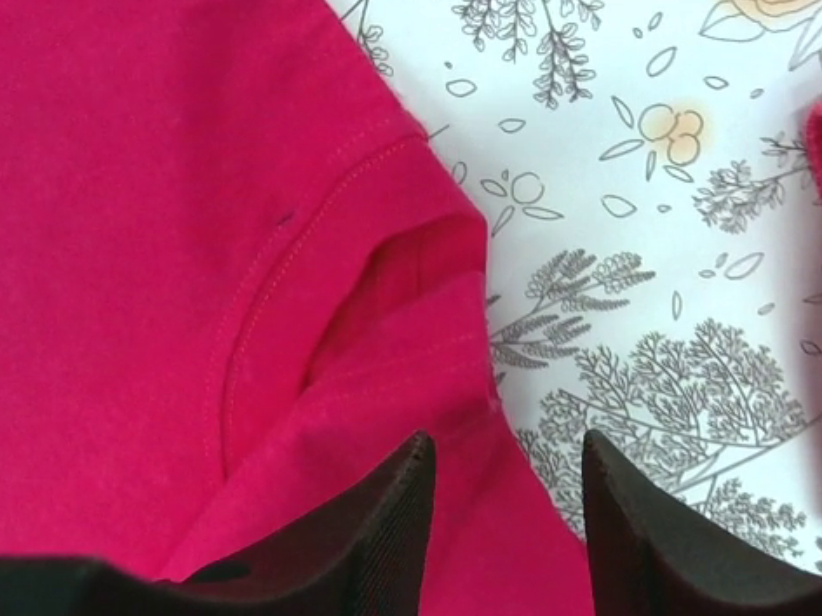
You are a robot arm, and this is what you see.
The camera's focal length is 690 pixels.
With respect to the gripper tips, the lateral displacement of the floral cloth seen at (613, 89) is 2.6 centimetres to the right.
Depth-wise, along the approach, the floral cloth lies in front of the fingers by 7.9 centimetres.
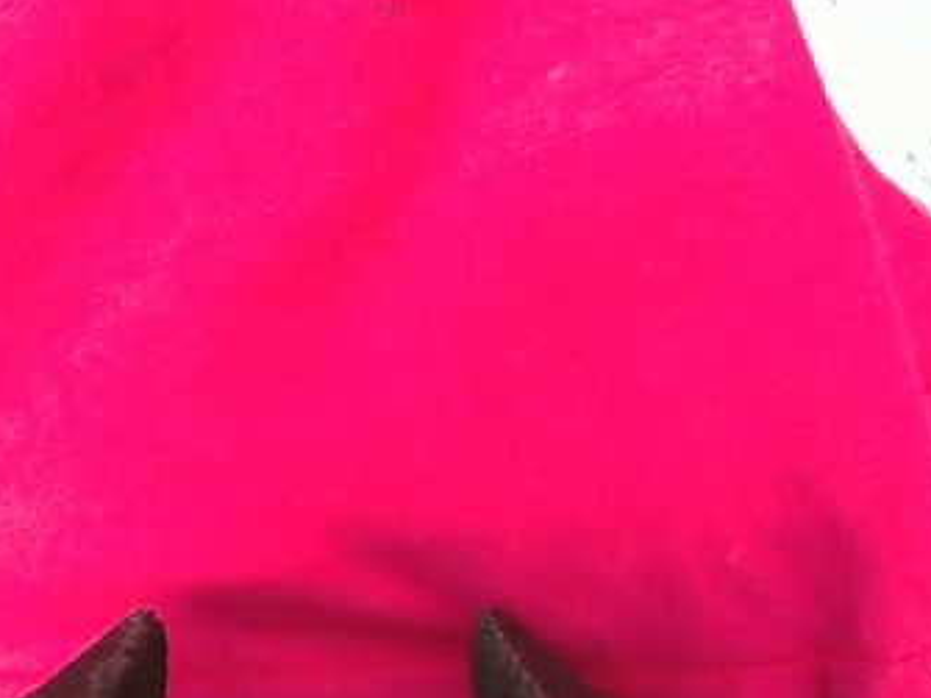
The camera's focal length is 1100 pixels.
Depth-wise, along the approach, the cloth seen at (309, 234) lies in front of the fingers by 3.3 centimetres.
